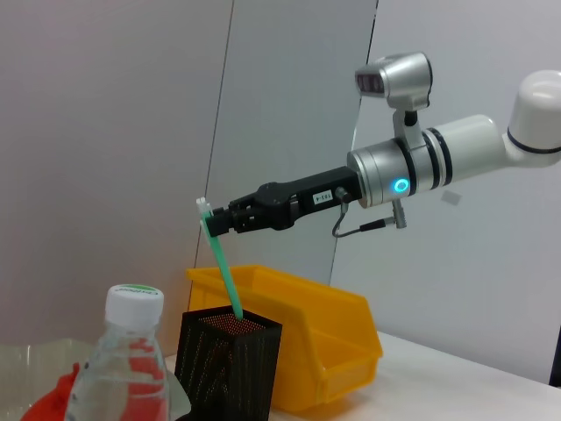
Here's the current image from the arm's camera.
is the spot at pixel x=162, y=226 closer than 2000 millimetres to the camera
Write 1 for yes and 0 for no.
Answer: 1
is the spot at pixel x=488, y=79 closer than 670 millimetres to the camera
Write 1 for yes and 0 for no.
Answer: 0
is the spot at pixel x=247, y=96 closer than 1000 millimetres to the camera
Write 1 for yes and 0 for no.
Answer: 1
